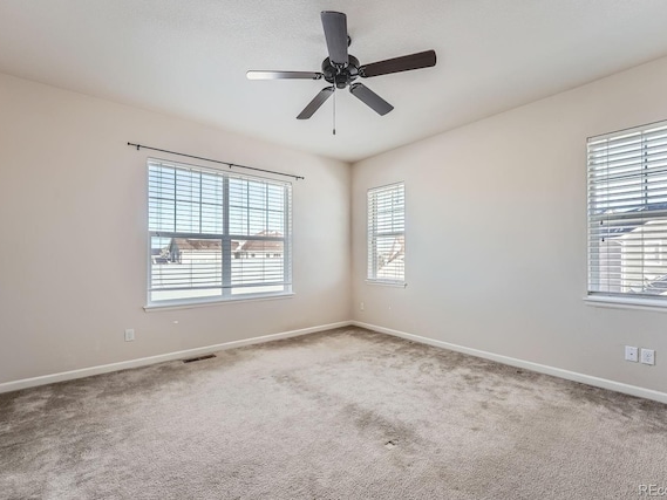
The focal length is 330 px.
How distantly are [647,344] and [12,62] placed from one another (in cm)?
549

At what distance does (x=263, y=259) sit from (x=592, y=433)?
11.9 ft

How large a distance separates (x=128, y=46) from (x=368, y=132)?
250 cm

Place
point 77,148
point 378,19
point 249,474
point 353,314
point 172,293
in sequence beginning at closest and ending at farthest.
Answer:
point 249,474, point 378,19, point 77,148, point 172,293, point 353,314

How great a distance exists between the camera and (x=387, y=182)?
4741 millimetres

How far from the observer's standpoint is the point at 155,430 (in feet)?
7.12

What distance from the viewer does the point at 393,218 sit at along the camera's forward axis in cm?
471

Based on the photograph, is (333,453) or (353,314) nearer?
(333,453)

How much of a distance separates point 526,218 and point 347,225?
2.66 metres

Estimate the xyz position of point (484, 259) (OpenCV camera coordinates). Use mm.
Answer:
(1679, 102, 3609)

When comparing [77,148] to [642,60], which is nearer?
[642,60]

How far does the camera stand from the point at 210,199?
3.94 m

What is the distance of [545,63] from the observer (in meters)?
2.55

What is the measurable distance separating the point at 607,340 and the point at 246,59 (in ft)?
12.3

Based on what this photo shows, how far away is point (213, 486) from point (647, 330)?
3.25m

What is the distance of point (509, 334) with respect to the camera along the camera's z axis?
3396 millimetres

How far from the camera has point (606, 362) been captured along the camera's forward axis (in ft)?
9.02

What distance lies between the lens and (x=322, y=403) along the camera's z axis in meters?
2.55

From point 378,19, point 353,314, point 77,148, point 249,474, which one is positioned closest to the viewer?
point 249,474

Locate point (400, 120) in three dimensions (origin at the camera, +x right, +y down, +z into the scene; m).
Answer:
(0.74, -1.44, 3.62)

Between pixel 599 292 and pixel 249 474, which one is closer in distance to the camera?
pixel 249 474

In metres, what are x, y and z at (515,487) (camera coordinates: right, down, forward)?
(0.90, 1.18, 1.61)

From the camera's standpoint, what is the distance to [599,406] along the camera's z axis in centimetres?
242
